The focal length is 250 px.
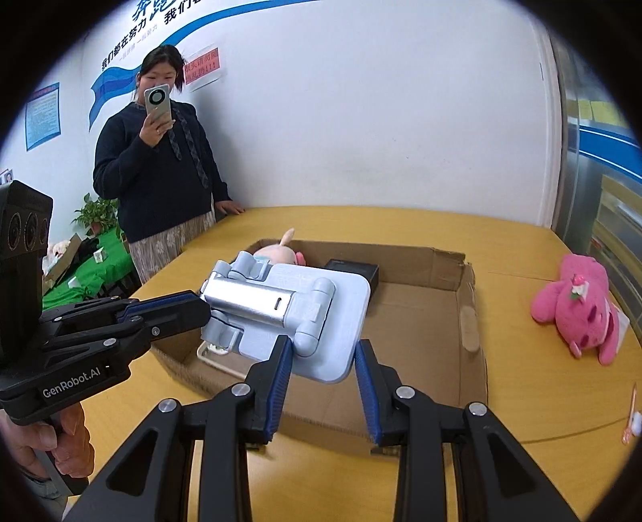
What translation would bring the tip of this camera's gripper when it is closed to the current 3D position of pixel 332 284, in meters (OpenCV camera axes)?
(0.004, -0.033, 0.005)

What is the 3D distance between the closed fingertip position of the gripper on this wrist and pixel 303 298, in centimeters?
2.8

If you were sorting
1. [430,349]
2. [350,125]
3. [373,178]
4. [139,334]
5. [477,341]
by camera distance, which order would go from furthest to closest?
1. [373,178]
2. [350,125]
3. [430,349]
4. [477,341]
5. [139,334]

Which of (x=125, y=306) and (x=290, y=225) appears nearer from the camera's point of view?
(x=125, y=306)

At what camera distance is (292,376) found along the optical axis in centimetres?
33.1

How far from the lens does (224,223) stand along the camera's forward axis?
3.153 ft

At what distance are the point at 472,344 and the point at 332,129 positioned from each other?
0.83 metres

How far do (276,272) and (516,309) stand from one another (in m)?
0.47

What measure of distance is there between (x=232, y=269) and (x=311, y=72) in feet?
2.93

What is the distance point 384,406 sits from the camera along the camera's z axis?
7.2 cm

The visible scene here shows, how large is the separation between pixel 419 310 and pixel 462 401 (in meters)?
0.19

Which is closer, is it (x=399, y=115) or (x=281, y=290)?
(x=281, y=290)

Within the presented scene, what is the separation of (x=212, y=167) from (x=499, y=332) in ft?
3.75

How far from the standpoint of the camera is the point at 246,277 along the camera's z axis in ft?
0.51

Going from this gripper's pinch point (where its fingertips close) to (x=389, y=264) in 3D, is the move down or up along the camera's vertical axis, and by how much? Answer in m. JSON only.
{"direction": "up", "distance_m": 0.062}

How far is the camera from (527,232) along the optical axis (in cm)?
63.8

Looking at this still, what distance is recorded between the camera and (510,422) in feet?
0.70

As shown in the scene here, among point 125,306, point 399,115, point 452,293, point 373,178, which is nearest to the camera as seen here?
point 125,306

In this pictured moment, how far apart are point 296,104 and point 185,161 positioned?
462mm

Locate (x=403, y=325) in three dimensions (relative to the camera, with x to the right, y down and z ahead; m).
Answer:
(0.133, 0.078, 0.389)

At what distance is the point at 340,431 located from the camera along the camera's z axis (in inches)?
7.26

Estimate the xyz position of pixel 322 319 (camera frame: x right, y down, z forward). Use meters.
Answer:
(0.000, 0.021, 0.123)

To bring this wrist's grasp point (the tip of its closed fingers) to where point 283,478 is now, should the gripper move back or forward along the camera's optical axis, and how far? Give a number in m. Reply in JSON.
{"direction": "forward", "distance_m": 0.082}

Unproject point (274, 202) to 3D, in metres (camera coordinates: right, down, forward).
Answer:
(-0.212, -0.331, 1.035)

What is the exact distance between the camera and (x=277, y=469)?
22.2 cm

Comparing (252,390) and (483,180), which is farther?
(483,180)

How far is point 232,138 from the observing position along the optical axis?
2.972ft
